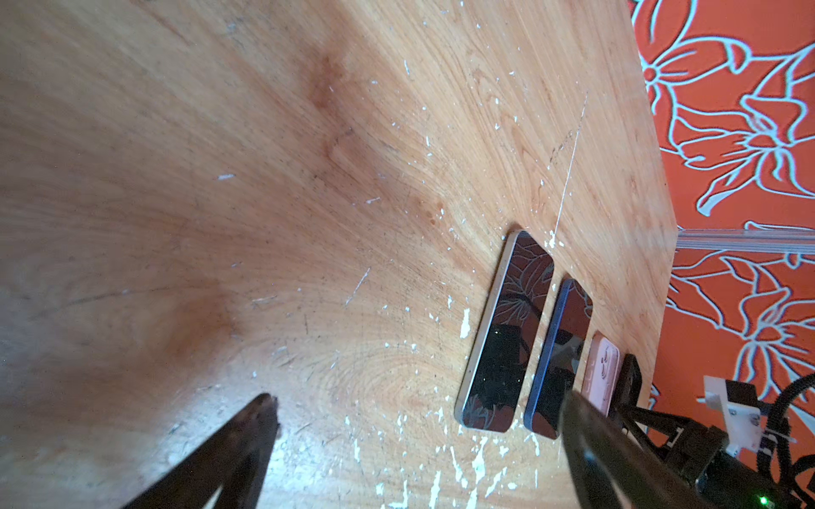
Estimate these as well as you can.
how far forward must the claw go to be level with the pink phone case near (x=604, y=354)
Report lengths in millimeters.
217 millimeters.
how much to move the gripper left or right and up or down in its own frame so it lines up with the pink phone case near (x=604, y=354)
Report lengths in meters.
Right by 0.257 meters, then down by 0.206 meters.
